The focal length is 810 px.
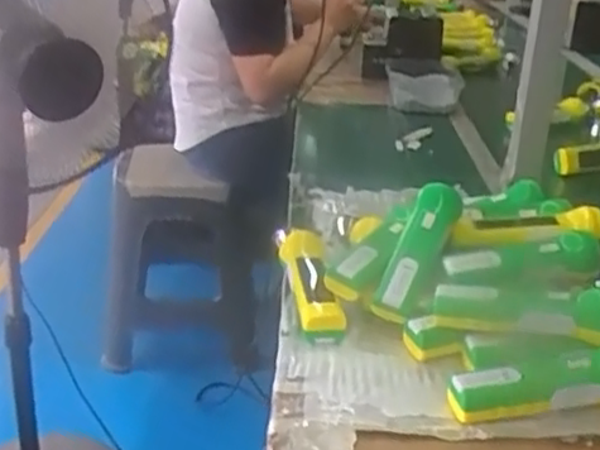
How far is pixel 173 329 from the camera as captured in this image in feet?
6.889

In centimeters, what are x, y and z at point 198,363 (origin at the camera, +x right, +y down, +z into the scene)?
(-25.3, 34.7, 203.9)

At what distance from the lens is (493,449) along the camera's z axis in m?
0.640

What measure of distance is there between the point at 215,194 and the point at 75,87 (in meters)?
0.788

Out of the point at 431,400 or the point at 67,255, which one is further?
the point at 67,255

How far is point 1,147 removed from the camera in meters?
1.227

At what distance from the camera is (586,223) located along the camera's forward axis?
853 millimetres

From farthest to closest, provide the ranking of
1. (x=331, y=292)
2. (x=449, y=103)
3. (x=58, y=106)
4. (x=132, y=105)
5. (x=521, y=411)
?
(x=132, y=105), (x=449, y=103), (x=58, y=106), (x=331, y=292), (x=521, y=411)

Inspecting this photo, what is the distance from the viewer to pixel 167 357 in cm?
206.5

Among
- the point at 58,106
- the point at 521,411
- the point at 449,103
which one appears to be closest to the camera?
the point at 521,411

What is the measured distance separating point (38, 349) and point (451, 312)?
103.2 cm

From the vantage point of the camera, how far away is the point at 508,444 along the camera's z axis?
2.118 feet

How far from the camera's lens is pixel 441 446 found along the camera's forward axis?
0.638m

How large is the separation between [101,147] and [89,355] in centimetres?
60.4

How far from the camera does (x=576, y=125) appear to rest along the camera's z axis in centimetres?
170.6

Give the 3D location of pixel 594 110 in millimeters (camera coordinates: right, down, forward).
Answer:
(623, -242, 1689)

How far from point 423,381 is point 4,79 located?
802mm

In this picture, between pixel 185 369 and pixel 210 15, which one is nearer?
pixel 210 15

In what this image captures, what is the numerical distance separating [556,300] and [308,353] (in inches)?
9.13

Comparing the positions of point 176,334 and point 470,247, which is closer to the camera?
point 470,247

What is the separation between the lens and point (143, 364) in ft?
6.734

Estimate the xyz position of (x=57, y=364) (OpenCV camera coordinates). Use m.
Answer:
(-0.460, 0.265, 1.556)

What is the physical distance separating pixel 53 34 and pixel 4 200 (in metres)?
0.295
